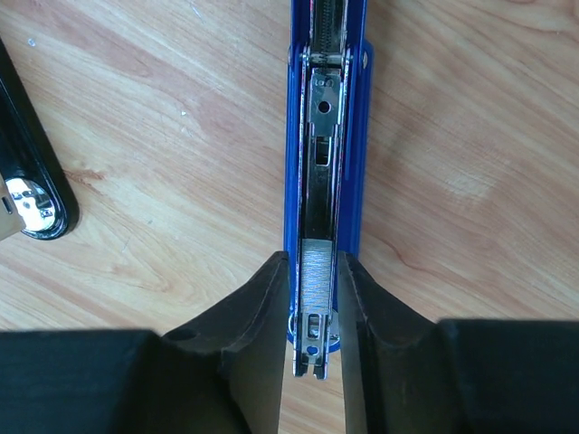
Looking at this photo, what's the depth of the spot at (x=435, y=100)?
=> Close to 5.9 in.
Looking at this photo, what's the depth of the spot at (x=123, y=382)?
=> Close to 1.4 in.
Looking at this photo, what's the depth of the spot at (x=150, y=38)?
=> Close to 6.3 in.
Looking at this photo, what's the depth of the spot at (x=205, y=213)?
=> Close to 7.5 in.
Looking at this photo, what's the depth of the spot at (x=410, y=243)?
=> Close to 7.0 in.
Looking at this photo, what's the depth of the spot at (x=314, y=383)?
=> Close to 8.9 in.
